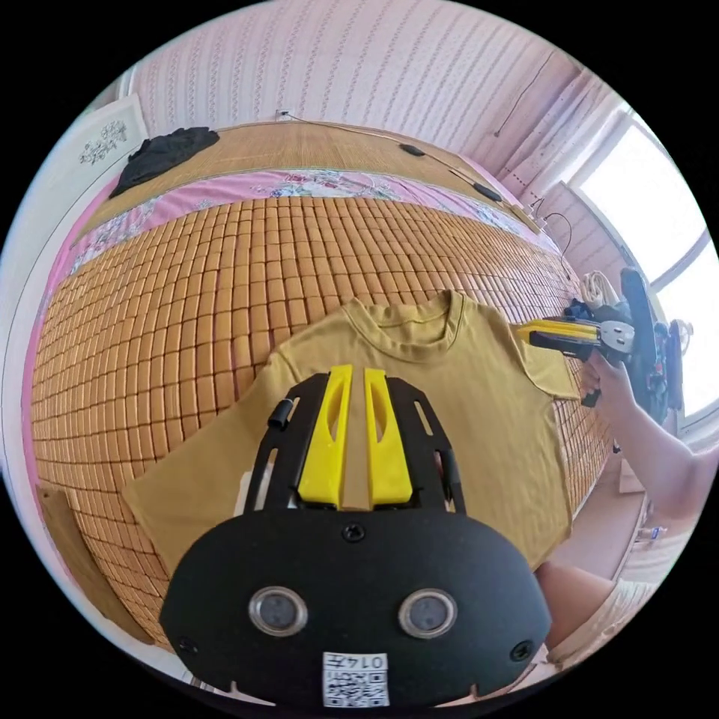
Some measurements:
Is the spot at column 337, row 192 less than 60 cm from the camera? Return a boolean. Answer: True
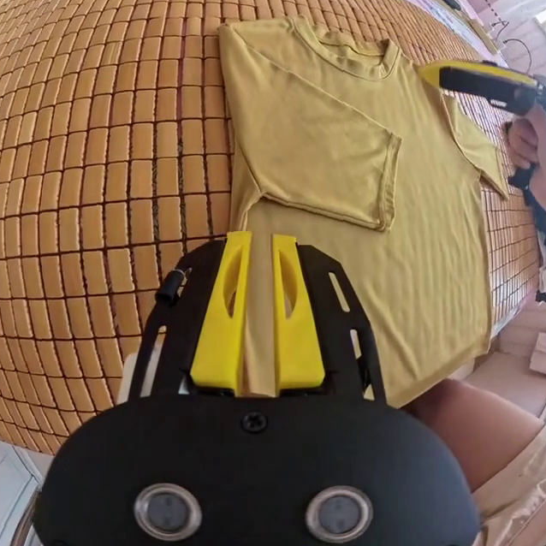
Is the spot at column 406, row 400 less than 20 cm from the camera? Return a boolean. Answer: False
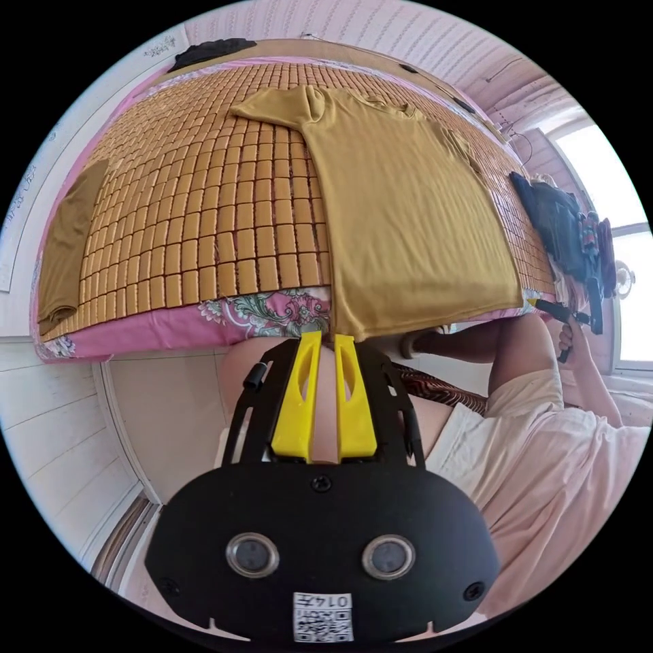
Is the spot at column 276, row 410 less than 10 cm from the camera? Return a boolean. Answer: True
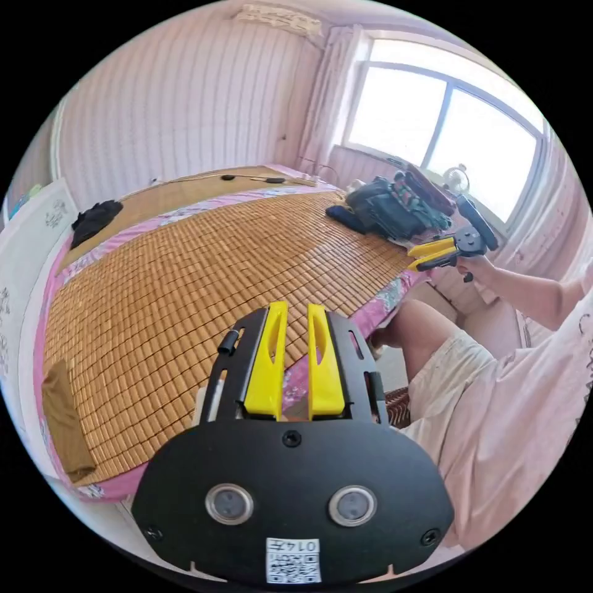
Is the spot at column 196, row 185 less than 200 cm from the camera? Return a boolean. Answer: True
